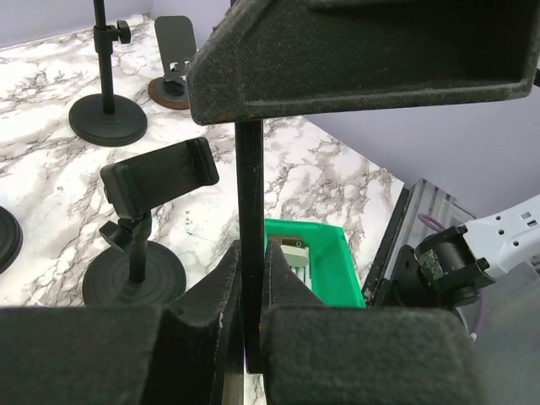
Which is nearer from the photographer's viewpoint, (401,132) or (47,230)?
(47,230)

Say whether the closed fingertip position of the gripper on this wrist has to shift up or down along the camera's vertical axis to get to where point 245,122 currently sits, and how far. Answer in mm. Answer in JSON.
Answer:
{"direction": "up", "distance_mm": 42}

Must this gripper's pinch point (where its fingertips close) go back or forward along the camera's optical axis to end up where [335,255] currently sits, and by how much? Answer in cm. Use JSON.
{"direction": "forward", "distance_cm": 29.2}

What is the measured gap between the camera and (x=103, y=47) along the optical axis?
43.3cm

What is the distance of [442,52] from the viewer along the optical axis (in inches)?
2.85

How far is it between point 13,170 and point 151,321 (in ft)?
1.681

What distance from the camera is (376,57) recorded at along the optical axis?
0.242 ft

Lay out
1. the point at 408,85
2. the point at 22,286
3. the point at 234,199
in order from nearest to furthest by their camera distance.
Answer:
the point at 408,85 → the point at 22,286 → the point at 234,199

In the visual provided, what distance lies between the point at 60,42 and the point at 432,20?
0.740 m

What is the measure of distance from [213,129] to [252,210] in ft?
1.747

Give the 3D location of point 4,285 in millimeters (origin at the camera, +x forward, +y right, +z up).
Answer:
(345, -283, -83)

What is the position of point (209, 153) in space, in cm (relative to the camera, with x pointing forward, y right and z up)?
(23.9, -4.6, 3.8)

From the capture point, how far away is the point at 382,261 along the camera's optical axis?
0.542 m

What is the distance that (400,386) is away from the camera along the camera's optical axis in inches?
1.14

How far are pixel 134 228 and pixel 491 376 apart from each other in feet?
1.729

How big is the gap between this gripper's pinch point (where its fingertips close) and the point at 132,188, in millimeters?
99

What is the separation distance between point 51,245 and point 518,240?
530 mm

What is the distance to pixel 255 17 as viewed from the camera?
0.256ft

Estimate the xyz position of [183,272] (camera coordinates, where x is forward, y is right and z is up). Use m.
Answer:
(0.408, -0.110, -0.081)

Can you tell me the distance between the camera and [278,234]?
46.6 centimetres

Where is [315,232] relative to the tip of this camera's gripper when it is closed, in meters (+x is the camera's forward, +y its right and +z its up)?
(0.329, 0.068, -0.018)

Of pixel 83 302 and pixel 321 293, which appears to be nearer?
pixel 83 302

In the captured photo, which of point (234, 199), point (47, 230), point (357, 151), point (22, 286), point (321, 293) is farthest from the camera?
point (357, 151)

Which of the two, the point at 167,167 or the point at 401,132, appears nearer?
the point at 167,167

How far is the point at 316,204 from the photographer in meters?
0.573

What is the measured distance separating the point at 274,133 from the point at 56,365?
0.643 m

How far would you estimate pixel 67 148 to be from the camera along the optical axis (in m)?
0.474
